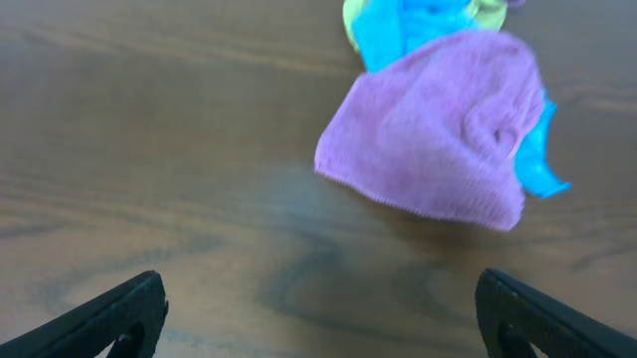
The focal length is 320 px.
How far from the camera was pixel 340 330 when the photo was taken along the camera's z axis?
0.667 feet

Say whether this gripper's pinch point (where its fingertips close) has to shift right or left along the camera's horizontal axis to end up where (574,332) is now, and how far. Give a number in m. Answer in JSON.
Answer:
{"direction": "right", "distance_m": 0.049}

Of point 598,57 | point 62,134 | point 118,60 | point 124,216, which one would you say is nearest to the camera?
point 124,216

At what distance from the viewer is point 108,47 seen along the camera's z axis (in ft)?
1.031

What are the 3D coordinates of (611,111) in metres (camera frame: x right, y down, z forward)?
(0.306, -0.068, 0.331)

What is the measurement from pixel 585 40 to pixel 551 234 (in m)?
0.296

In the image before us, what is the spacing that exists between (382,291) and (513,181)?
113 mm

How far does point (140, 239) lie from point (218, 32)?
23.0 centimetres

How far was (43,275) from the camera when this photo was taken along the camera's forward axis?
0.205 m

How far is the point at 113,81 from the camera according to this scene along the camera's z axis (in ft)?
0.962

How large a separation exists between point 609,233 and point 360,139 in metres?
0.213

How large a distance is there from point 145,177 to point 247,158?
0.255 feet

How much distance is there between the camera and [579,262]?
9.50 inches

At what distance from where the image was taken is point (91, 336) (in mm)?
66

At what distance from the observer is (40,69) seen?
0.292m

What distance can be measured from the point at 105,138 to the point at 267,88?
143mm

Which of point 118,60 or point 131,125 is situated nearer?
point 131,125

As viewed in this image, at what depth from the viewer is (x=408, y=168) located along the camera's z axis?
0.781 feet

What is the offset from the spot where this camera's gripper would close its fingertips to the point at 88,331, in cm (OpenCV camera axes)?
(-4.6, -0.3, -3.0)

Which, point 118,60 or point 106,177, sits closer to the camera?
point 106,177

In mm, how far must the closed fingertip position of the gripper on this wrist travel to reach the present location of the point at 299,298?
125

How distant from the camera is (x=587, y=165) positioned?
291 millimetres

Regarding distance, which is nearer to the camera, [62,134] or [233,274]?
[233,274]

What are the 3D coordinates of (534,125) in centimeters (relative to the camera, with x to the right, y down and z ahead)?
(19.0, -4.5, 27.8)

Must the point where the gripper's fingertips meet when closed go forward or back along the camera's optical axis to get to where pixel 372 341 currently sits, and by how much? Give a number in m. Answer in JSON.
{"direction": "forward", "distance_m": 0.107}

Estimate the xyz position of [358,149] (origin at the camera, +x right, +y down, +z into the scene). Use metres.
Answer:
(0.035, -0.022, 0.257)

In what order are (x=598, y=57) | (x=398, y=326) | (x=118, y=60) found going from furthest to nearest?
(x=598, y=57), (x=118, y=60), (x=398, y=326)
